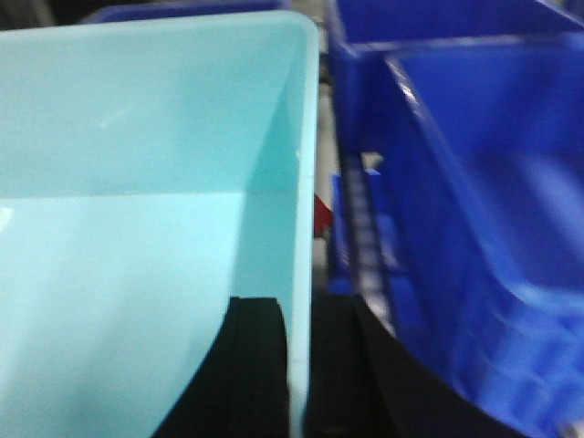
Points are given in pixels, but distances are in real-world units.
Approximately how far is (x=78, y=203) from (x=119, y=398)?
10.5 cm

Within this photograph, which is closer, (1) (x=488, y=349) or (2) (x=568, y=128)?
(1) (x=488, y=349)

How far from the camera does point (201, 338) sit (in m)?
0.250

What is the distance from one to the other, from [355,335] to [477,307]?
0.248 meters

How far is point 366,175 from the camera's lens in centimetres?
67.4

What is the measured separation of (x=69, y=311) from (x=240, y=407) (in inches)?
7.78

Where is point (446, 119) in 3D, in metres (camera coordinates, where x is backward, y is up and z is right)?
(-0.641, 0.122, 0.219)

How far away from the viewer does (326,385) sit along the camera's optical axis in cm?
8.2

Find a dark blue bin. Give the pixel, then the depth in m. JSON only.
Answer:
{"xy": [474, 229], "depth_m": 0.304}

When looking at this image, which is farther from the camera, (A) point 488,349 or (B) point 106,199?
(A) point 488,349

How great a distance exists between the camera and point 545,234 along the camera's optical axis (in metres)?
0.538

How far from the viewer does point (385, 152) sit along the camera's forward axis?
24.54 inches

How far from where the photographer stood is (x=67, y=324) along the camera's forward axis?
23.4 centimetres

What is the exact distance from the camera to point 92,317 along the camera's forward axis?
0.231m

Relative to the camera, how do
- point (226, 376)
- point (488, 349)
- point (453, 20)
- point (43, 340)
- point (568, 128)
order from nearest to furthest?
point (226, 376) → point (43, 340) → point (488, 349) → point (568, 128) → point (453, 20)

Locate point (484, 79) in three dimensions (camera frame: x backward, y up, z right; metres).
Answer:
(-0.606, 0.167, 0.256)

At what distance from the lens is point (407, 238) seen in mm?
531

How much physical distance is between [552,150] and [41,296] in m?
0.656
